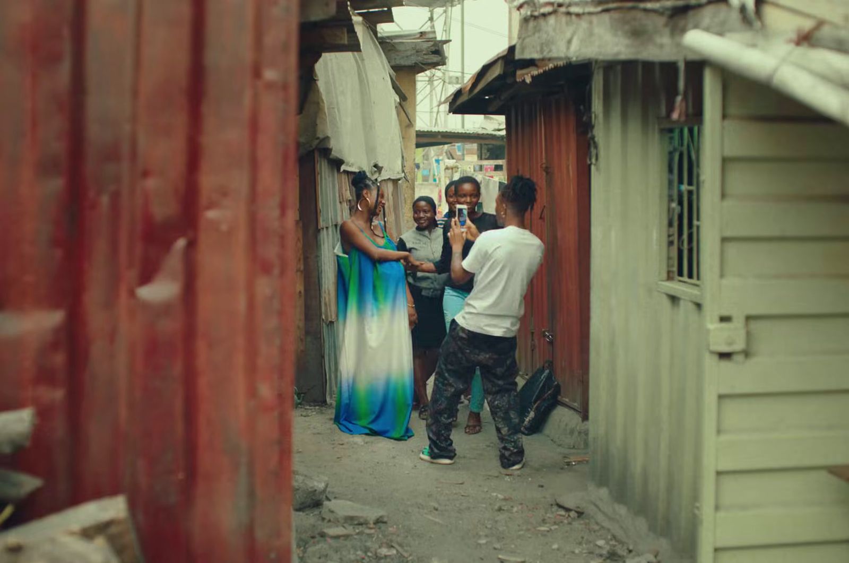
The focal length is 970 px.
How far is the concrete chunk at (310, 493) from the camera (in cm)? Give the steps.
Opposite edges: (296, 470), (296, 511)
Real size ≈ 24.4 cm
Size in pixels = 511 − 470 = 41 px
Distance = focal length × real size ÷ size in pixels = 970 × 24.4 ÷ 41 = 577.3 cm
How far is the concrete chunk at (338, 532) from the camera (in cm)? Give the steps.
Opposite edges: (321, 533), (354, 530)
Real size ≈ 18.4 cm
Size in pixels = √((354 − 321)² + (533 − 530)²) = 33 px
Distance = focal length × real size ÷ size in pixels = 970 × 18.4 ÷ 33 = 540.8 cm
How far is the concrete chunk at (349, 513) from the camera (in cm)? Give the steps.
Opposite edges: (321, 508), (386, 518)
Real size ≈ 38.6 cm
Size in pixels = √((386 − 321)² + (518 − 508)²) = 66 px
Distance = focal length × real size ÷ size in pixels = 970 × 38.6 ÷ 66 = 567.3 cm
